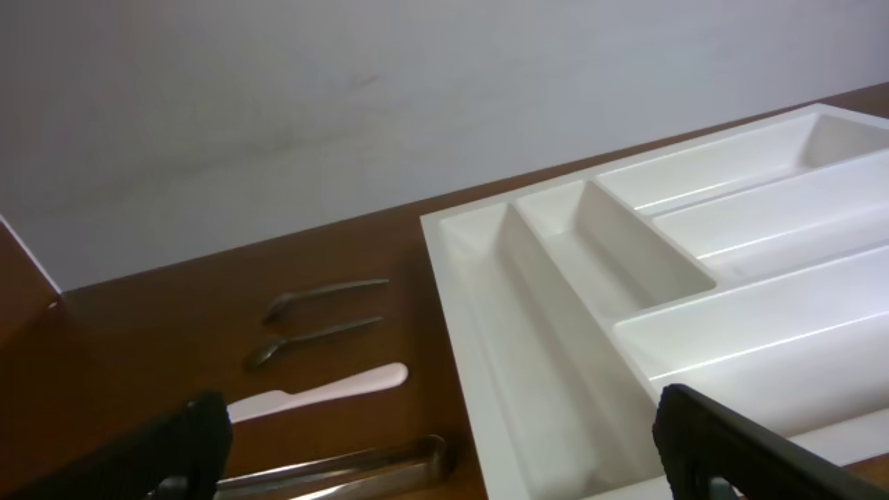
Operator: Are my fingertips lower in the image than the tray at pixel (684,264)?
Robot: yes
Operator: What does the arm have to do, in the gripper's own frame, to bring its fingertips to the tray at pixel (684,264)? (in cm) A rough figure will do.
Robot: right: 16 cm; down: 7 cm; forward: 20 cm
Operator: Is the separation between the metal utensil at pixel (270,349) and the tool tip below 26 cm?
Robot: no
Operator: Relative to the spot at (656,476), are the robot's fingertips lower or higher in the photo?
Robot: higher
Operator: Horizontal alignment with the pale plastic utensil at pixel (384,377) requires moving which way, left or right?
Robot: left
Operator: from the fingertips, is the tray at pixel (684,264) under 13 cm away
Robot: no
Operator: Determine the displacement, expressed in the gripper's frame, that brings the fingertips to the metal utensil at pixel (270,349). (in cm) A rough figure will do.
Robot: left: 16 cm; down: 19 cm; forward: 26 cm
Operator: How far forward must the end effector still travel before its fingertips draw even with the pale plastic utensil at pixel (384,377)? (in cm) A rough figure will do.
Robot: 19 cm
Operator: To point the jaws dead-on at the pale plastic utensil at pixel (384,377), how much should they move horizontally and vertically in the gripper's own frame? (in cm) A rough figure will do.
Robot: left: 5 cm; down: 16 cm
